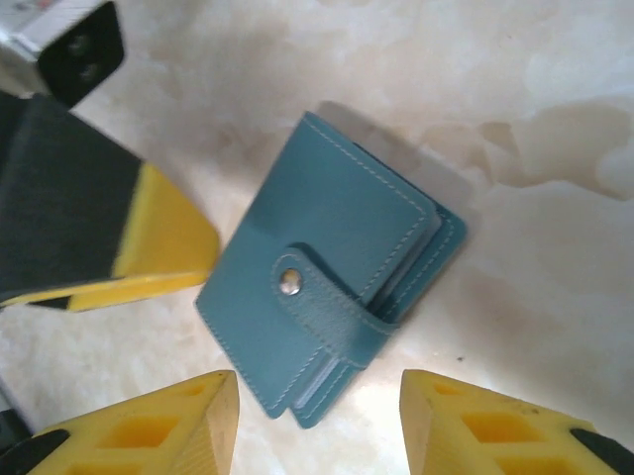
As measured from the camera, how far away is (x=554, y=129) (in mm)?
117

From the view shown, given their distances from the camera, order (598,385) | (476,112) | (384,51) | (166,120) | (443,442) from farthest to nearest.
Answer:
1. (166,120)
2. (384,51)
3. (476,112)
4. (598,385)
5. (443,442)

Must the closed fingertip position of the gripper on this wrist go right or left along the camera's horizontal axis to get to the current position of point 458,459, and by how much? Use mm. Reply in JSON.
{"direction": "right", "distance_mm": 21}

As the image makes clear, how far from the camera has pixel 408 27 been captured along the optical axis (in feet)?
0.480

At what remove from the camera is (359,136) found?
0.514 ft

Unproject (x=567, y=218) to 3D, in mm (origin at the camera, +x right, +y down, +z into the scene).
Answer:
(74, -7, 114)

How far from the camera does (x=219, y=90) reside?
8.16 inches

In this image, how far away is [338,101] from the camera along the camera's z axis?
0.163 m

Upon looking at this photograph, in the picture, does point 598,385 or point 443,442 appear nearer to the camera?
point 443,442

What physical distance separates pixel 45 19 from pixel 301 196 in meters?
0.115

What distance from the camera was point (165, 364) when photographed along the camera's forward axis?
22.3 centimetres

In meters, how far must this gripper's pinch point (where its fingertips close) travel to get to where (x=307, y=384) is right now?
0.056

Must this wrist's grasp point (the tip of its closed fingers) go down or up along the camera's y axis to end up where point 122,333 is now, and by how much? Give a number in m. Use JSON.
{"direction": "down", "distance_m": 0.025}

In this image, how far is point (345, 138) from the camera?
0.141 metres

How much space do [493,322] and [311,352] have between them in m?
0.063

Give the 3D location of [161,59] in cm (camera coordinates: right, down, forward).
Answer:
(-9.6, -11.3, 24.0)

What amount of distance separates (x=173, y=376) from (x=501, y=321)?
177 millimetres

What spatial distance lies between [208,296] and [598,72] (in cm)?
16.6

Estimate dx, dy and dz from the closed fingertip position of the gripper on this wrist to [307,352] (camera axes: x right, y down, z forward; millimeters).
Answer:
(-4, 6, 51)

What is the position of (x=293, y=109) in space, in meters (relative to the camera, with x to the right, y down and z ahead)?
(-0.011, -0.060, 0.177)

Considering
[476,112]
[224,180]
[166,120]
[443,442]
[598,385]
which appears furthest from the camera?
[166,120]

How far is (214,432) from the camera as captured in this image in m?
0.075

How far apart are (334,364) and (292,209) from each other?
2.39 inches

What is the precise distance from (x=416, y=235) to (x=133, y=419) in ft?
0.296

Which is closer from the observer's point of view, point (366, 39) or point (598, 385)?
point (598, 385)

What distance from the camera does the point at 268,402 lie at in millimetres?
154

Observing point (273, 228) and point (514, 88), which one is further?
point (273, 228)
